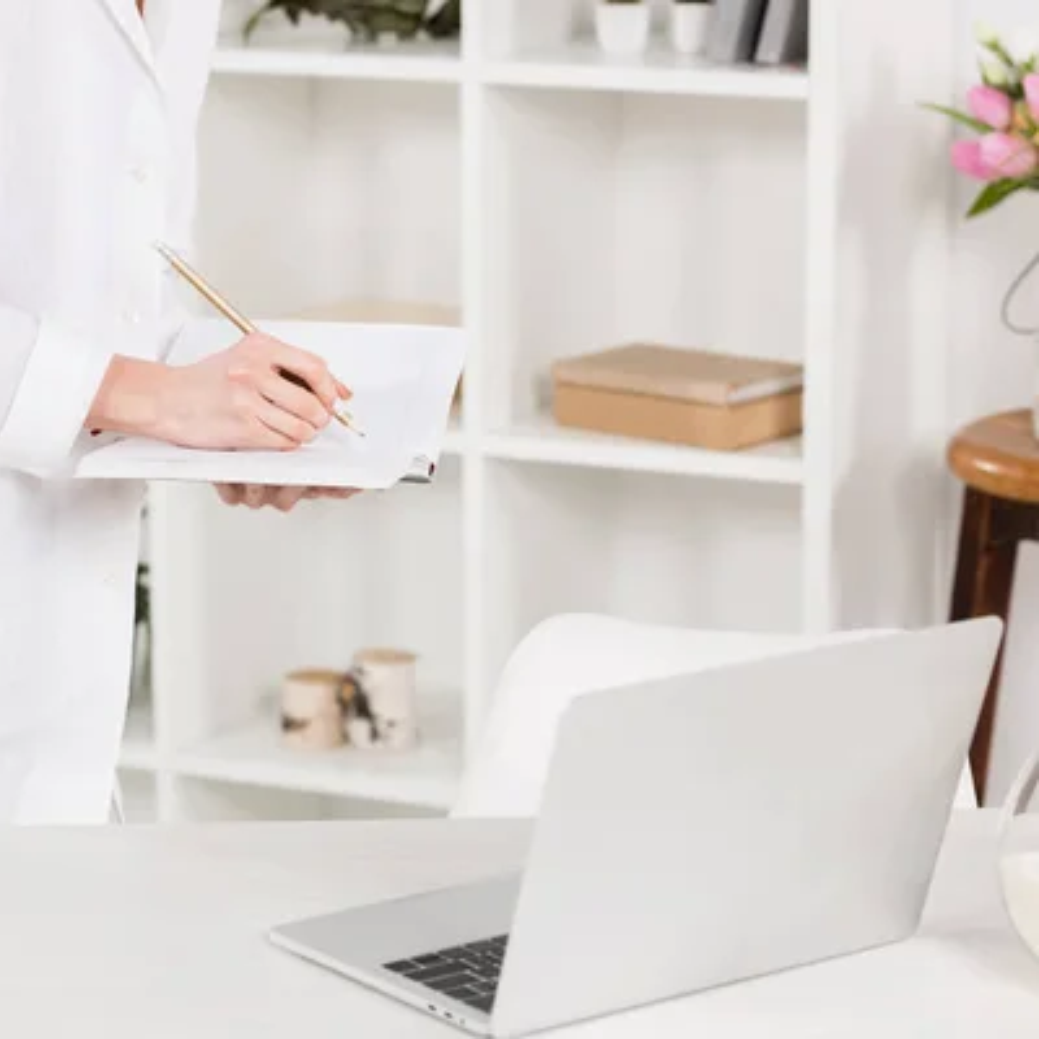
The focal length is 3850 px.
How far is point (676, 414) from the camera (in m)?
4.735
